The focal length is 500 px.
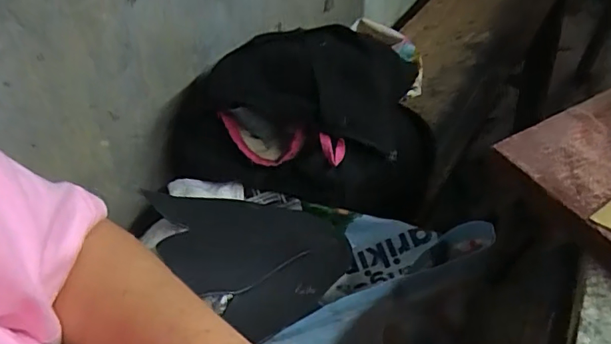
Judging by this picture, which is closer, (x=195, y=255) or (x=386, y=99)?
(x=195, y=255)

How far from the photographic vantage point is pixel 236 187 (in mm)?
648

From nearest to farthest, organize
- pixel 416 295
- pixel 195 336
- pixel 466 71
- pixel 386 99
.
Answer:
pixel 195 336
pixel 416 295
pixel 386 99
pixel 466 71

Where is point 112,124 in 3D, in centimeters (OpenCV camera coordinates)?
(-23.6, -5.7, 62.2)

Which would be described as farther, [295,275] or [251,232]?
[251,232]

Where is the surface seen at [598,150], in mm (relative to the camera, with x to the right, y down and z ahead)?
(197, -14, 334)

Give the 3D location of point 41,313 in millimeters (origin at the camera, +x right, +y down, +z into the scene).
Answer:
(-146, 79, 277)

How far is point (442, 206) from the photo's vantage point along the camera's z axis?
720mm

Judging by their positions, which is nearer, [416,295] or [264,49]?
[416,295]

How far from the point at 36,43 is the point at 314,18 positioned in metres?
0.54

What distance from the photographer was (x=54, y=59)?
510 mm

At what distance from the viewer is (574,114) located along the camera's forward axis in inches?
14.12

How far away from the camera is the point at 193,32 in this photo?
706mm

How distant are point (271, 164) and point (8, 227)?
413 mm

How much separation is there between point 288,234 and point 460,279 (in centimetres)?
20.1

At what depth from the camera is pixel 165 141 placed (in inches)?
26.53

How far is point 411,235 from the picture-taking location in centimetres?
58.8

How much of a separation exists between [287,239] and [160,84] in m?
0.27

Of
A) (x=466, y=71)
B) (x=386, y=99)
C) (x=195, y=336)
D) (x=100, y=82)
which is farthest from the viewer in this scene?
(x=466, y=71)

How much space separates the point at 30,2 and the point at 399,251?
450 millimetres

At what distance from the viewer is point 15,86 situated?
484mm

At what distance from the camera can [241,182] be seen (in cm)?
65.7

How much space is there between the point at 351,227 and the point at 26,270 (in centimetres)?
40.0
